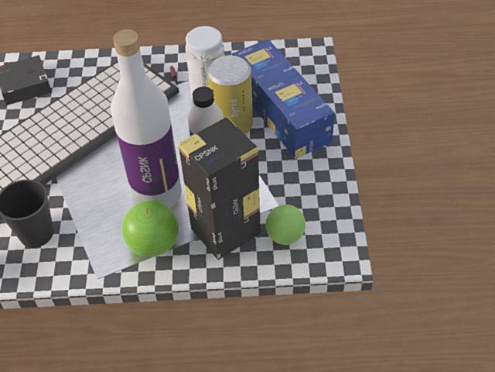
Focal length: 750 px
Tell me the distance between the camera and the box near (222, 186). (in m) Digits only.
0.9
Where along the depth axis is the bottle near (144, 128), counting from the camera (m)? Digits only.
1.0
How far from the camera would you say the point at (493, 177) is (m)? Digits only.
2.2
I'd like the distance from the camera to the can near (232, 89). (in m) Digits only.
1.1
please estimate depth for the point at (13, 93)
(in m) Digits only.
1.3
